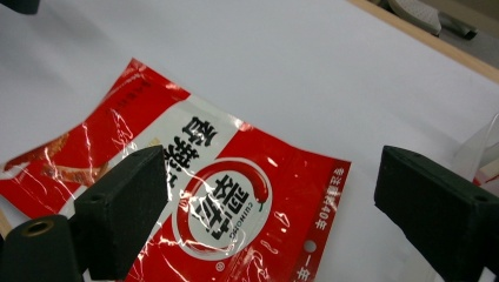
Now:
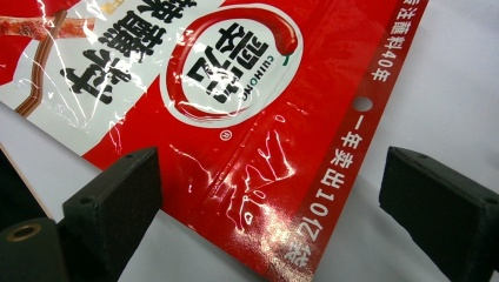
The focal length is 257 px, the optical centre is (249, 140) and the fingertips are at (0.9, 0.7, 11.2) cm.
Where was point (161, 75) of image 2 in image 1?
[173, 215]
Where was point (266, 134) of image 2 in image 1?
[247, 267]
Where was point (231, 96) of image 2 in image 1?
[223, 235]
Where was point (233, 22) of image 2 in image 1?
[225, 174]
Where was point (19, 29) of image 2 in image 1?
[72, 177]
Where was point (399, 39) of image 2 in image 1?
[331, 198]
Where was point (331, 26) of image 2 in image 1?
[289, 183]
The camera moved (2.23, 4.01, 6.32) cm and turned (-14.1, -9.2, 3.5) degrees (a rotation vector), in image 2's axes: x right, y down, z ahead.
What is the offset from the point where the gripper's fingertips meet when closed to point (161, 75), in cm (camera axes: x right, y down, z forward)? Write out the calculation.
Same point in image 1: (173, 215)
Lens distortion: small
With the camera's turn undone = (173, 215) rotated by (14.1, 9.2, -3.5) degrees = (221, 151)
Parallax in y = 151 − 75 = 76 px
Pixels from centre = 151 − 140 = 11 px
Depth = (focal length × move down − pixels from centre × move ahead) ÷ parallax = (257 × 4.01 − 11 × 6.32) ÷ 76 = (1030.57 − 69.52) ÷ 76 = 961.05 ÷ 76 = 12.6 cm
Right of the camera = (x − centre x) × depth ÷ focal length = (161 − 249) × 12.6 ÷ 257 = -4.3 cm
Down from the camera = (y − centre y) × depth ÷ focal length = (75 − 140) × 12.6 ÷ 257 = -3.2 cm
From the fingertips = (right, down, depth) − fingertips = (-4.3, -3.2, 12.6) − (0.9, 0.7, 11.2) = (-5.2, -3.9, 1.4) cm
Would the fingertips close on that exact spot? no
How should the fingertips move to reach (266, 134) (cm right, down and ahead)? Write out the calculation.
Same point in image 1: (247, 267)
Lens distortion: small
With the camera's turn undone = (247, 267) rotated by (14.1, 9.2, -3.5) degrees = (293, 195)
Parallax in y = 195 − 134 = 61 px
Pixels from centre = 195 − 140 = 55 px
Depth = (focal length × move down − pixels from centre × move ahead) ÷ parallax = (257 × 4.01 − 55 × 6.32) ÷ 61 = (1030.57 − 347.6) ÷ 61 = 682.97 ÷ 61 = 11.2 cm
Right of the camera = (x − centre x) × depth ÷ focal length = (266 − 249) × 11.2 ÷ 257 = 0.7 cm
Down from the camera = (y − centre y) × depth ÷ focal length = (134 − 140) × 11.2 ÷ 257 = -0.3 cm
From the fingertips = (right, down, depth) − fingertips = (0.7, -0.3, 11.2) − (0.9, 0.7, 11.2) = (-0.2, -1.0, 0.0) cm
Would the fingertips close on that exact spot? yes
